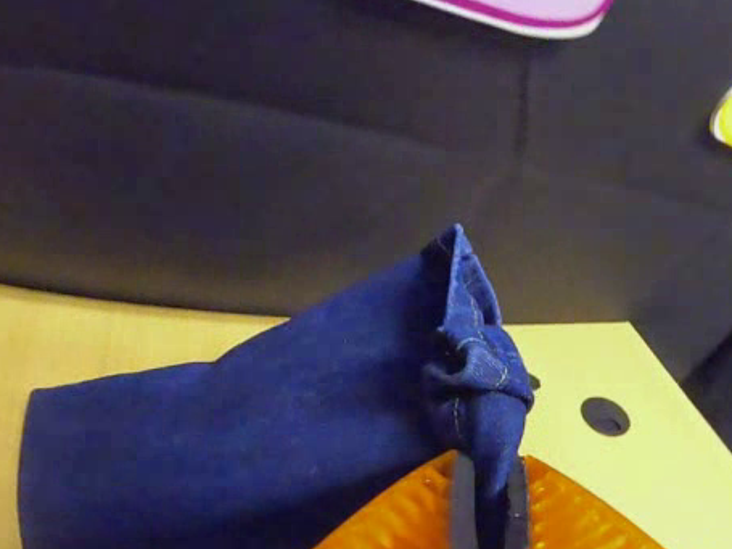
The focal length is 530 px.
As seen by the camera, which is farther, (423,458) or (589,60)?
(589,60)

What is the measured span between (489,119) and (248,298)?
279 mm

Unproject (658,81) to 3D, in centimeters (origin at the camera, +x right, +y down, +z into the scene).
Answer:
(18.2, -14.0, 26.6)

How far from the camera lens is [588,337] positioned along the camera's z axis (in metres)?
0.57

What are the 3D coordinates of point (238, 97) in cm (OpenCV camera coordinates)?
(-7.7, -11.0, 27.2)

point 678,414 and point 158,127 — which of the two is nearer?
point 158,127

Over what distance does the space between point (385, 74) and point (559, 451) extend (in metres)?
0.40

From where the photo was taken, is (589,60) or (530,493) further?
(589,60)

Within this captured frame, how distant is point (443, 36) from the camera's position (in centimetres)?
24.1

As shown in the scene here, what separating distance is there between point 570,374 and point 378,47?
0.44m

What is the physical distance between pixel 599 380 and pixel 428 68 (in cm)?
44.0

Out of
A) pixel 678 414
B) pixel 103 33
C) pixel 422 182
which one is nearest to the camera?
pixel 103 33

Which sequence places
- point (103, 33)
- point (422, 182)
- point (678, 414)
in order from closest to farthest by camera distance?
point (103, 33) → point (422, 182) → point (678, 414)

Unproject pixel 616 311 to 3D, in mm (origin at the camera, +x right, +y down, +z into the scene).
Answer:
(274, 52, 520)

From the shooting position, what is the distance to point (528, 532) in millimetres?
83

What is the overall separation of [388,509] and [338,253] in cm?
31.0

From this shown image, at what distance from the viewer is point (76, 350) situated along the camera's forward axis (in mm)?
420

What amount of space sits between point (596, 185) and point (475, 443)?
0.971 ft

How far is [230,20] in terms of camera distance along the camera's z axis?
0.23m

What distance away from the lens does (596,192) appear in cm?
35.4

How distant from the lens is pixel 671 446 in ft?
1.53

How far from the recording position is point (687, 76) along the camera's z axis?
262mm

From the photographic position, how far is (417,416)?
0.448 feet
